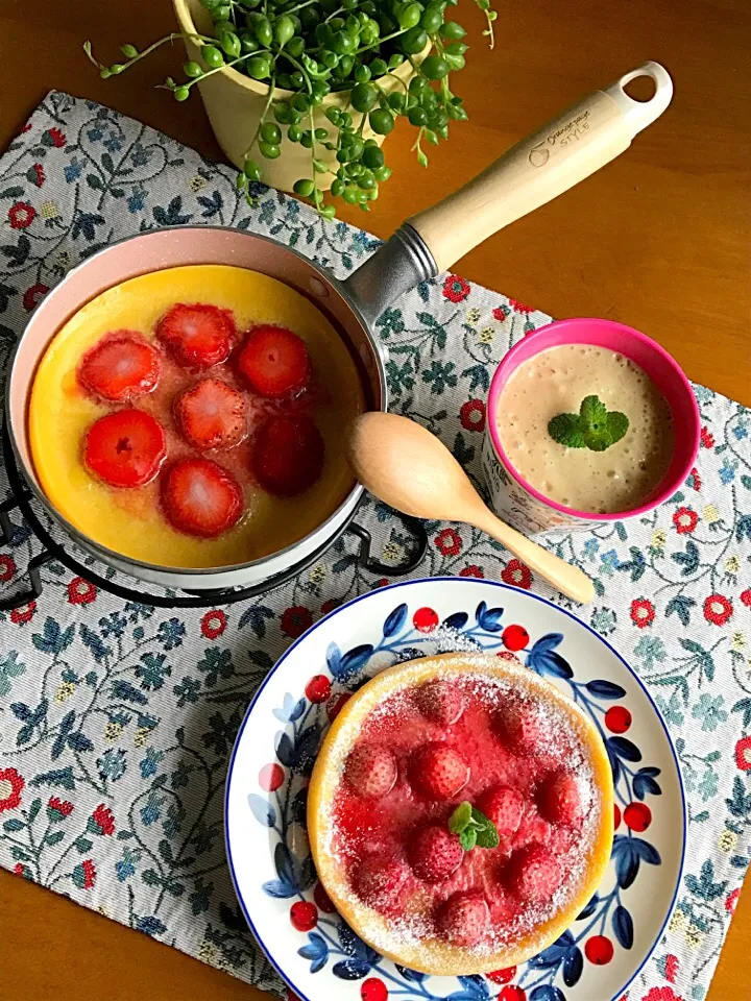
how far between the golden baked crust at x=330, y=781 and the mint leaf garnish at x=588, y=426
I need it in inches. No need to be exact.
7 inches
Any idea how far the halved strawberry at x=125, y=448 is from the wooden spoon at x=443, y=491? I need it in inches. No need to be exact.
5 inches
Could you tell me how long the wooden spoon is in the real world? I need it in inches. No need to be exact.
5 inches
